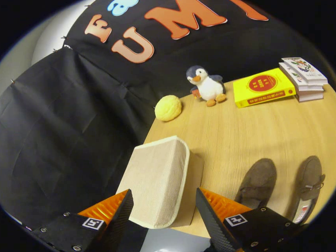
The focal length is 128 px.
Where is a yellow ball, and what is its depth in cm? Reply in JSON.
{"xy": [168, 108], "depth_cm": 69.5}
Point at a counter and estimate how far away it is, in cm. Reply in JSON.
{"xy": [260, 129], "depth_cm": 32.9}
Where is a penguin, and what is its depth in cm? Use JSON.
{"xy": [207, 86], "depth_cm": 52.9}
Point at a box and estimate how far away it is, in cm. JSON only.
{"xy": [158, 180], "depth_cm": 28.1}
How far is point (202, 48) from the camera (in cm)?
55.5
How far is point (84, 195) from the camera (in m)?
0.80
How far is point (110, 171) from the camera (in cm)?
102.3
